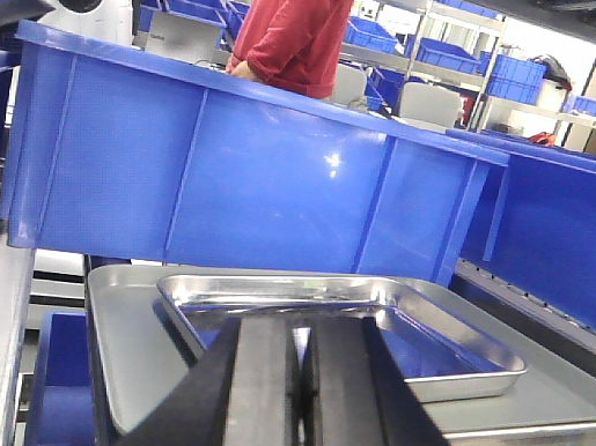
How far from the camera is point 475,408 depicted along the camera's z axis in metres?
0.389

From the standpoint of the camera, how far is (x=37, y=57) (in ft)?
1.392

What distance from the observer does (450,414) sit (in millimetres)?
371

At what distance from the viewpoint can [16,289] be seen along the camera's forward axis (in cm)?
40.4

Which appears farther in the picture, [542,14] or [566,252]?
[542,14]

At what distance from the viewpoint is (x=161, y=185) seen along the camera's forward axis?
0.493m

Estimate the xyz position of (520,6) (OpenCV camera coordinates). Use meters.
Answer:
(0.400, -0.392, 1.021)

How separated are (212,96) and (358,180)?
0.169m

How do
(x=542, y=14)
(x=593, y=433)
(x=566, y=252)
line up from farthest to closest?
(x=542, y=14) → (x=566, y=252) → (x=593, y=433)

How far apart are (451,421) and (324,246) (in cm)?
24.0

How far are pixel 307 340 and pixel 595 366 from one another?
0.469m

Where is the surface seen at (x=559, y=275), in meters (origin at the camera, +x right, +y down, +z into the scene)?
(0.299, 0.059, 0.667)

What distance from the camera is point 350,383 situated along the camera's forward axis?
0.091 meters

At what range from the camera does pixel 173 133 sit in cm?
48.0

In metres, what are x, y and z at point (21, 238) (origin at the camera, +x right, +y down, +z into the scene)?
(-0.222, 0.012, 0.461)

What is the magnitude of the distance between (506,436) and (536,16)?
2.971 ft

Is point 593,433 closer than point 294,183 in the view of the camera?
Yes

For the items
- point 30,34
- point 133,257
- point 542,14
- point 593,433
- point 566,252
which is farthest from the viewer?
point 542,14

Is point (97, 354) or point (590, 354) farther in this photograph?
point (590, 354)

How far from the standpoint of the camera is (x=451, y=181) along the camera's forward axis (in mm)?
604

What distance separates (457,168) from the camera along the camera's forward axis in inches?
23.72

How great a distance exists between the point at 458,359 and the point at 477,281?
0.183 meters

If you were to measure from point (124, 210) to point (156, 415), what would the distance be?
0.432 meters
